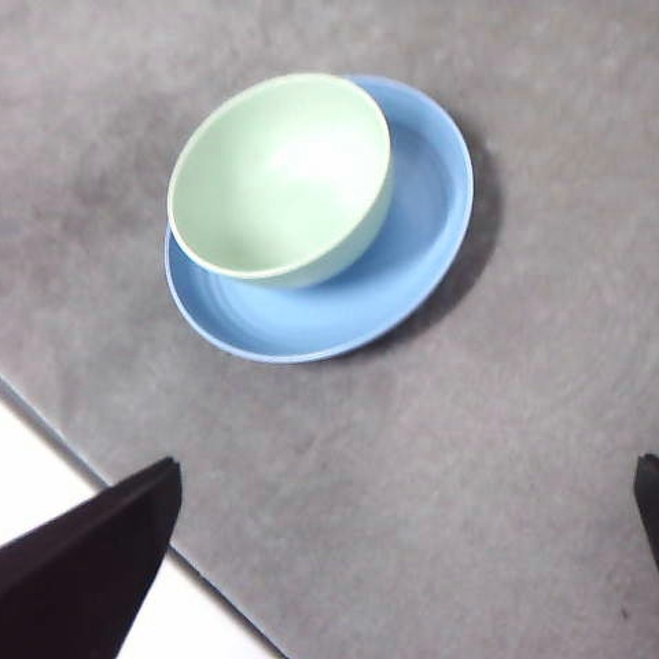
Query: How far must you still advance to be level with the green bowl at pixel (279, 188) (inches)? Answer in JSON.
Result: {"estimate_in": 12.0}
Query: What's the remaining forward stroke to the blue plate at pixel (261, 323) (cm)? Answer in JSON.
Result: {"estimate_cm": 24.5}
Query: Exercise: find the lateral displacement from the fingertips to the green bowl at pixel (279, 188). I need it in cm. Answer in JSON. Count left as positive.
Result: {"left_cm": 8.4}
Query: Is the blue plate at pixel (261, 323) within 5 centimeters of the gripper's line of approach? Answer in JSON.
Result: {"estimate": false}
